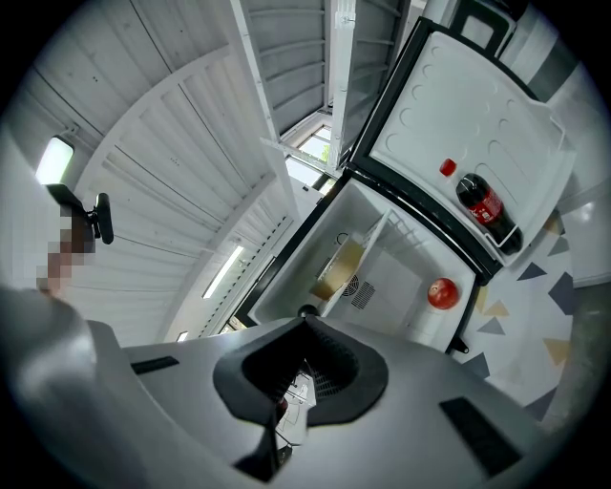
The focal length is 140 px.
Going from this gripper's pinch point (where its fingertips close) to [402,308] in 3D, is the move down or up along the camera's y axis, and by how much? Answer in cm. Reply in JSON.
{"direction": "down", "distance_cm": 16.3}

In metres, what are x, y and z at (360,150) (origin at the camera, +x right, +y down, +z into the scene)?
(0.107, -0.189, 0.249)

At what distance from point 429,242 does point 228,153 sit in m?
2.129

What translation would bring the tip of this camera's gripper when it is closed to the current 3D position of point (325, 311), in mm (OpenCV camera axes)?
(41, 70, 144)

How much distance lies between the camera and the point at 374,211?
0.341 m

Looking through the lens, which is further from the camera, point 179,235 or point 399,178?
point 179,235

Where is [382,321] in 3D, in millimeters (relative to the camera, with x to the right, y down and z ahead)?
(248, 251, 410)

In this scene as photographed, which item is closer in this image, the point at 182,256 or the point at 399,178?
the point at 399,178

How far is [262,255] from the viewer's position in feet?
13.101

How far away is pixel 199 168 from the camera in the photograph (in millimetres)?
1312

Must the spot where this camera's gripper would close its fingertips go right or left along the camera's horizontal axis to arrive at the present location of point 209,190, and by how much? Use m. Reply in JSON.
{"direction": "left", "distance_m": 1.271}

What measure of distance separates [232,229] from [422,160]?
8.110 feet

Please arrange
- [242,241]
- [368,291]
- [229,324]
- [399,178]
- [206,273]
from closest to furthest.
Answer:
[399,178], [368,291], [206,273], [242,241], [229,324]

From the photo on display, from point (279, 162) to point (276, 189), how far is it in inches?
30.43

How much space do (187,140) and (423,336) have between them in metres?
2.106

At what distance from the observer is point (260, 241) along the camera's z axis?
3.692m

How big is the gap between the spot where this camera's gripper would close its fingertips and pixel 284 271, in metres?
0.166

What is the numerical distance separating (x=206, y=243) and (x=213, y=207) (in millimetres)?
643

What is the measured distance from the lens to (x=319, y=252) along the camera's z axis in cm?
46.0

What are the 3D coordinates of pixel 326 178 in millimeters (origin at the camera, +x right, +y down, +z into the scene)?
(676, -2244, 4552)

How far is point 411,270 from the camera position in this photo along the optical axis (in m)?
0.433

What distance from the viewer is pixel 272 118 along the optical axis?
0.637 metres

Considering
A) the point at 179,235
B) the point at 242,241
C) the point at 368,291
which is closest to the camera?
the point at 368,291

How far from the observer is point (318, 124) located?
4638mm

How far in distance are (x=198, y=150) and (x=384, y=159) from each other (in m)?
1.832

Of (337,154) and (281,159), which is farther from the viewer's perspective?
(281,159)

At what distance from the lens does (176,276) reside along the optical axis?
1807 millimetres
